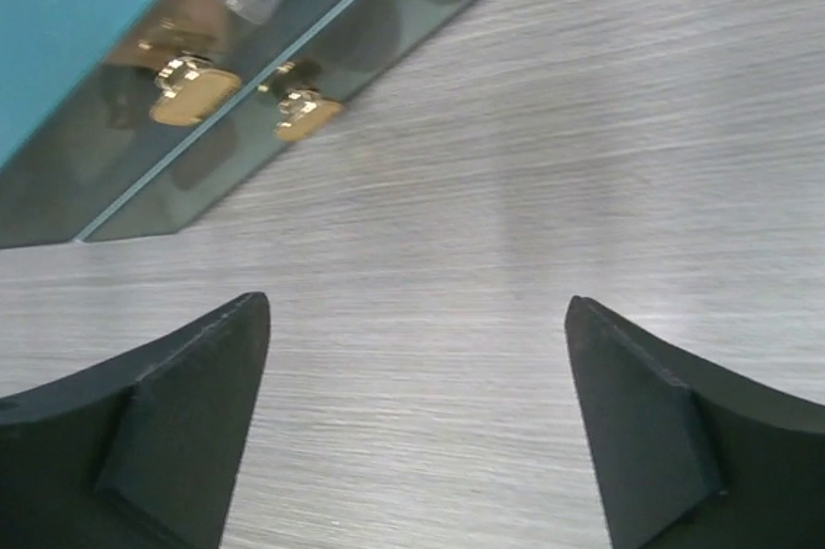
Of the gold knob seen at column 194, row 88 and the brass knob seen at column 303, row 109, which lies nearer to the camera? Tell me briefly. The gold knob is nearer the lens.
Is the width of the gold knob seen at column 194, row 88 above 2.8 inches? No.
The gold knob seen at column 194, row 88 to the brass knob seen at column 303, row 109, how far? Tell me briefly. The distance is about 3 inches.
